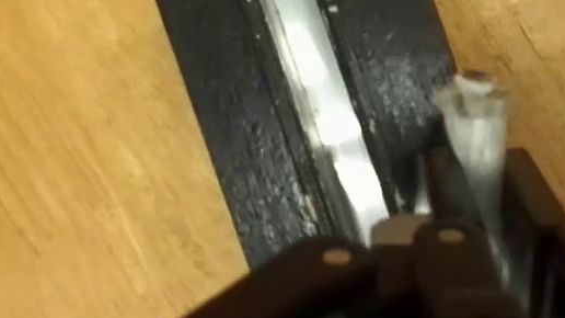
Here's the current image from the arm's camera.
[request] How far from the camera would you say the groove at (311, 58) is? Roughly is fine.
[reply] ~204 mm.
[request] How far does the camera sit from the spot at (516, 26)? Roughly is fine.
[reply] ~243 mm.
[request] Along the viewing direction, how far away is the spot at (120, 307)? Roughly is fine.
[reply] ~290 mm.
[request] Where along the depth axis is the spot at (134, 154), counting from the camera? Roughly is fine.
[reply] ~280 mm.
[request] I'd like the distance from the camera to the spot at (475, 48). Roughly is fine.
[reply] ~247 mm.
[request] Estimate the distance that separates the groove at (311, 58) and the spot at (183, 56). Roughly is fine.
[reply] ~34 mm.
